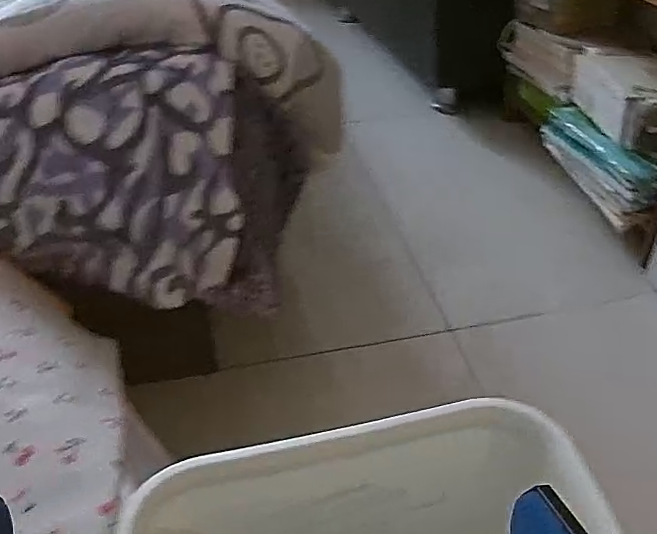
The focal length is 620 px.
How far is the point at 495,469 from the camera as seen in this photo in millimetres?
315

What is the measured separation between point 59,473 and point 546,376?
540 millimetres

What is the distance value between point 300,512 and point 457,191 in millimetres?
734

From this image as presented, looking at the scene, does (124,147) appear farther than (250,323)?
No

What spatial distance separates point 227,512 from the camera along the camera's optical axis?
29.1 cm

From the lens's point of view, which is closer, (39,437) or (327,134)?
(39,437)

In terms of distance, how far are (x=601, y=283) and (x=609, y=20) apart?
491 mm

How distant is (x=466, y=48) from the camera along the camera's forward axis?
1088mm

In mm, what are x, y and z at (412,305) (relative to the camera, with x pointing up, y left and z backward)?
(-46, -103, -753)

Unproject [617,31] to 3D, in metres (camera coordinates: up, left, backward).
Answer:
(0.418, -0.510, -0.943)

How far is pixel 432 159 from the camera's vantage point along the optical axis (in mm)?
1047

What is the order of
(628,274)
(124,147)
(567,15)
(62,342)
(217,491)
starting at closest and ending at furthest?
(217,491) → (62,342) → (124,147) → (628,274) → (567,15)

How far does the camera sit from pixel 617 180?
770 millimetres

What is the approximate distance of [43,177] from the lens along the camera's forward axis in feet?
1.482

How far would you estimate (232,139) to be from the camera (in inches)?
20.08

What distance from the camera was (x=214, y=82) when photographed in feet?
1.647

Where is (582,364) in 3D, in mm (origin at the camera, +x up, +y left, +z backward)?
(-106, -296, -668)

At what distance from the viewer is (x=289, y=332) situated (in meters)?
0.721

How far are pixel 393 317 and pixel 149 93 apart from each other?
1.316 feet

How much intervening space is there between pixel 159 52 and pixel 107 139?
4.09 inches

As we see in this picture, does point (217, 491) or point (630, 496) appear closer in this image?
point (217, 491)

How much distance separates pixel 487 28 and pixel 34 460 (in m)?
1.052

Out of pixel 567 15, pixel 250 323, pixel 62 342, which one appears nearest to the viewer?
pixel 62 342
